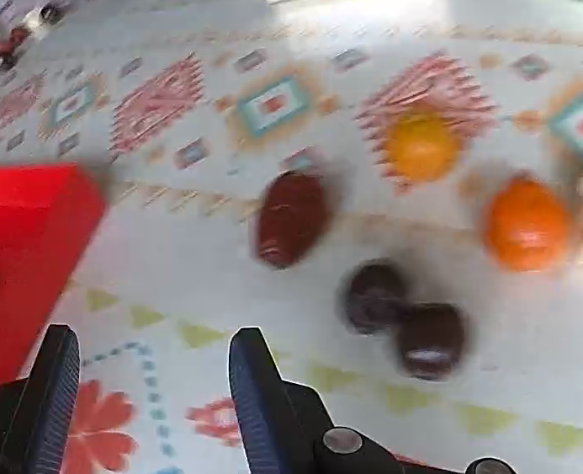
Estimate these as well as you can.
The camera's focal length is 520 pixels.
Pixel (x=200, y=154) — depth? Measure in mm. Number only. 295
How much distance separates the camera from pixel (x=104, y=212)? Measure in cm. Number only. 28.6
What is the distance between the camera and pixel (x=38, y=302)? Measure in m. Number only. 0.239
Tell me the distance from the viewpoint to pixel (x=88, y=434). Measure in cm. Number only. 20.0
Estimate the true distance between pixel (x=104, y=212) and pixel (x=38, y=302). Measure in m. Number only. 0.070
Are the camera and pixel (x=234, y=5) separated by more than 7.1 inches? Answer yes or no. Yes
